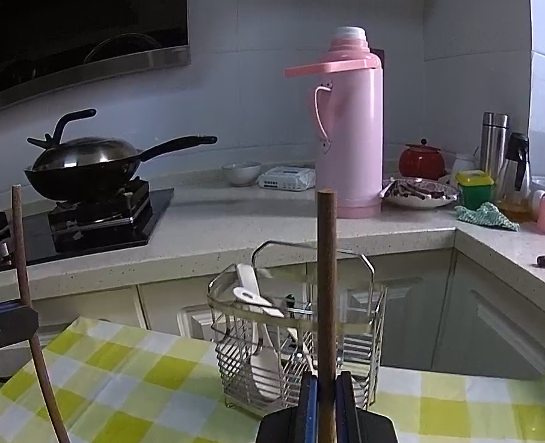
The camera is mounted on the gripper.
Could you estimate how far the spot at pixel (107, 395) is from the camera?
Roughly 40.2 centimetres.
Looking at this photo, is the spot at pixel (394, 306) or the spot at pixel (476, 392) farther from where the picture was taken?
I'd go with the spot at pixel (394, 306).
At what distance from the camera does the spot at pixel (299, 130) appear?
Close to 114.7 centimetres.
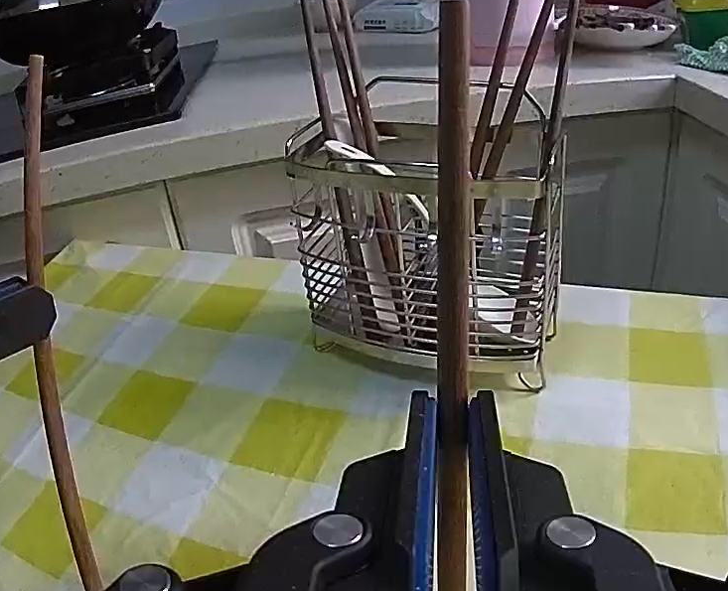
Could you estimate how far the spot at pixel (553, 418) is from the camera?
Roughly 35.2 centimetres.
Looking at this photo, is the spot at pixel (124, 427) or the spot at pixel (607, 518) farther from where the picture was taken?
I'd go with the spot at pixel (124, 427).
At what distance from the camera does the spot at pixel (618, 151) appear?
Close to 67.0 centimetres.
